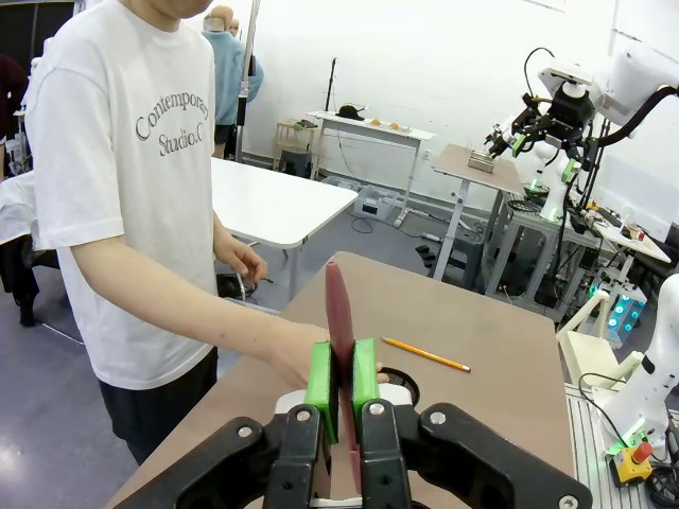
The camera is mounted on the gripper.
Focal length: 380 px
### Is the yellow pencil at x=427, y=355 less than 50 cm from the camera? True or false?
False

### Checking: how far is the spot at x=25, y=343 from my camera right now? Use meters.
1.570 m

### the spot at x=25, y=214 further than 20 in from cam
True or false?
True

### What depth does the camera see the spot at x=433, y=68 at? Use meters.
3.557 m

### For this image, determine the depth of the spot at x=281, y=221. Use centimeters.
114.2 cm

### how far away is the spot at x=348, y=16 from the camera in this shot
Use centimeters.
355.2 cm

